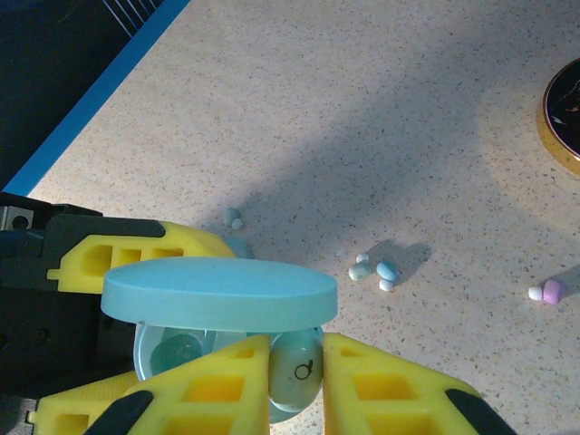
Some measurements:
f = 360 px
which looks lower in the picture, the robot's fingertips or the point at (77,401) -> the point at (77,401)
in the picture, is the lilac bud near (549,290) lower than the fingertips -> no
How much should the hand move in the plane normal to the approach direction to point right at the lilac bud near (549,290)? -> 8.2 in right and 4.1 in down
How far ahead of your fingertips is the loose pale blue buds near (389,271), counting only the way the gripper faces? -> 8.0 in
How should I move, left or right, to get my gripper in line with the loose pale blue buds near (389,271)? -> right
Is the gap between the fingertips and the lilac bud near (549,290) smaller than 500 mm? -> yes
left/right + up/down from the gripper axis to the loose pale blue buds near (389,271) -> 3.4 in right and 4.5 in down
